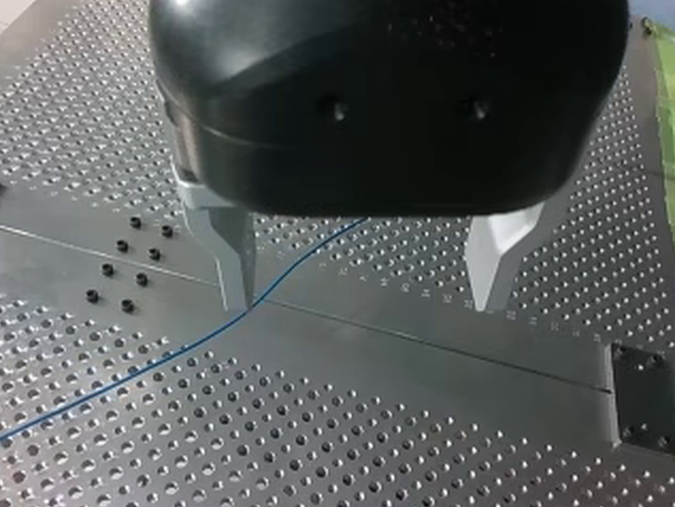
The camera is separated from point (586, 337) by 60 centimeters.
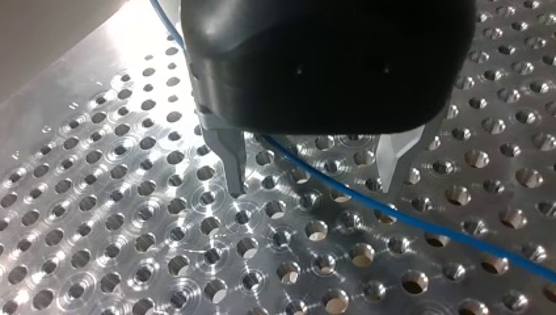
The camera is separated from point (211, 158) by 19 centimeters.
